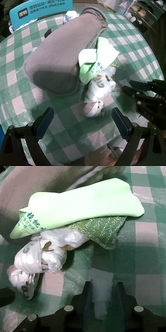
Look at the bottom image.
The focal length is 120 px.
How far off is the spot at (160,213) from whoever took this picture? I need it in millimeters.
138 millimeters
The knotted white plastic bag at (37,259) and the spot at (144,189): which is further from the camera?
The spot at (144,189)
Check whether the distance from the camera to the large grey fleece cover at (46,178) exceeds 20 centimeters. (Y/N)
N
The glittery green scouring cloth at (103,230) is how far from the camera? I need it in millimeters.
121 millimeters
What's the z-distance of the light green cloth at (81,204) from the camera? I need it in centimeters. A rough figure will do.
12 centimeters
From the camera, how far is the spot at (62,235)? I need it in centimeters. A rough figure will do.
12 centimeters
